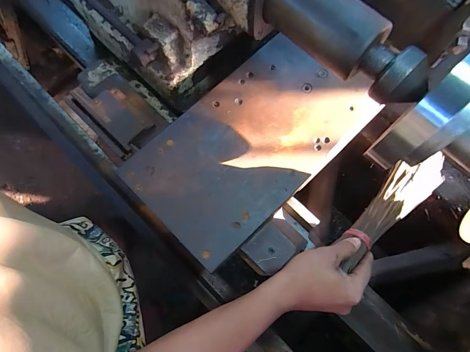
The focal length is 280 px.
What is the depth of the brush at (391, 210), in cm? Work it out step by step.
Opposite edges: (444, 161), (340, 266)
Real size across the view ≈ 21.7 cm
Size in pixels = √((444 − 340)² + (266 − 161)²) = 148 px
Depth = focal length × real size / size in pixels = 280 × 21.7 / 148 = 41.1 cm
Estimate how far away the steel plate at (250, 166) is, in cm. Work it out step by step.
Opposite edges: (180, 243), (362, 74)
Real size across the view ≈ 39.9 cm
Size in pixels = √((362 − 180)² + (243 − 74)²) = 248 px
Depth = focal length × real size / size in pixels = 280 × 39.9 / 248 = 45.0 cm
